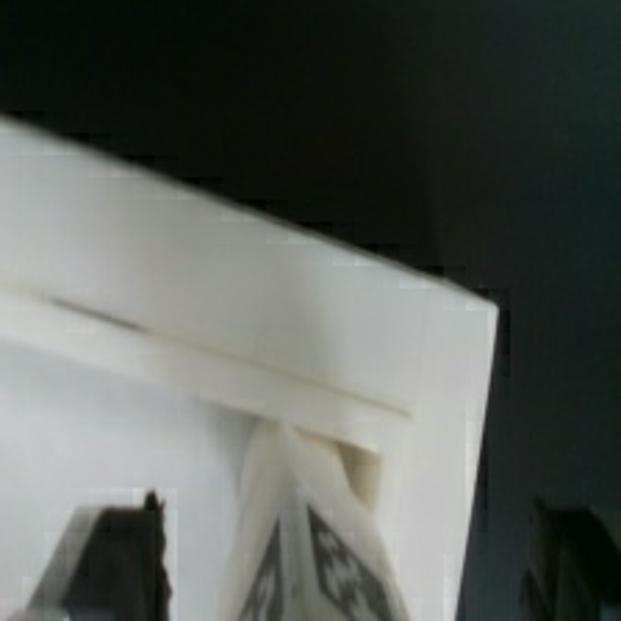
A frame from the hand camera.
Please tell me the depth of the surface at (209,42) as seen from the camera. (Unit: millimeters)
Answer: 129 mm
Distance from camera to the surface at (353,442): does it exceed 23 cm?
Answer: No
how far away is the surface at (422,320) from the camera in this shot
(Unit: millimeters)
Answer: 114 mm
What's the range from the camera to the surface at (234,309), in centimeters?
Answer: 10.9 cm
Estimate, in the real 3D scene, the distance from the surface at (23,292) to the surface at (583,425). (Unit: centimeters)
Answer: 17.4 cm
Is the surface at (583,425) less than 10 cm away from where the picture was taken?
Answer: No
